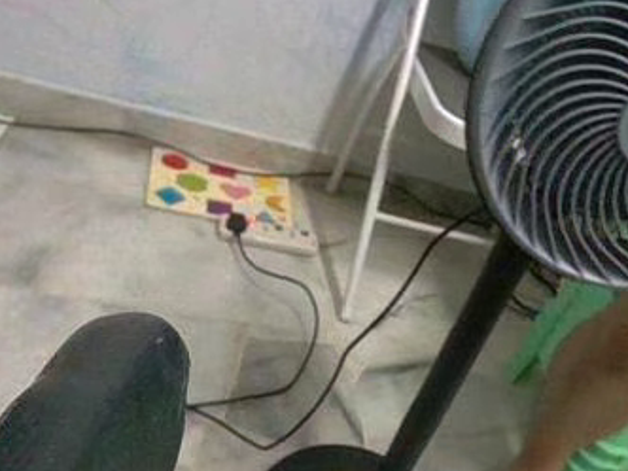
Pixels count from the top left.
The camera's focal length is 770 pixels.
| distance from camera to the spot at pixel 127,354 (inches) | 3.4 |
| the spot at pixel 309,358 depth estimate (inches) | 47.5 |
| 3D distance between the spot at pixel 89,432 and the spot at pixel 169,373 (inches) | 0.9 |
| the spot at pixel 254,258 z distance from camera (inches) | 53.2 |
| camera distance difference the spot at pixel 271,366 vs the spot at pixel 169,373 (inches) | 42.3 |
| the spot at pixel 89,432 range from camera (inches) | 2.8 |
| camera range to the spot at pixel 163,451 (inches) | 3.7 |
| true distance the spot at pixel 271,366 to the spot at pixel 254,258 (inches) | 9.6 |
